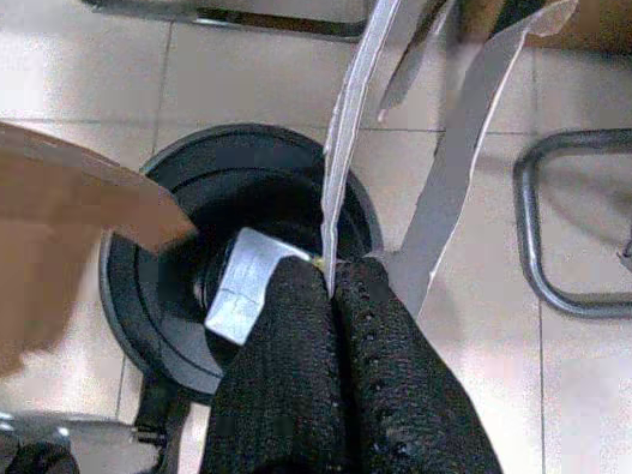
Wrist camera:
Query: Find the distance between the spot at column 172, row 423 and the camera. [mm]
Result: 620 mm
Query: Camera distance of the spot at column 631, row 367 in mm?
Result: 658 mm
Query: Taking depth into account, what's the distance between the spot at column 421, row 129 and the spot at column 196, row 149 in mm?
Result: 362 mm
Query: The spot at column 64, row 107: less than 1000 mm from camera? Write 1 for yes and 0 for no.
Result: 1
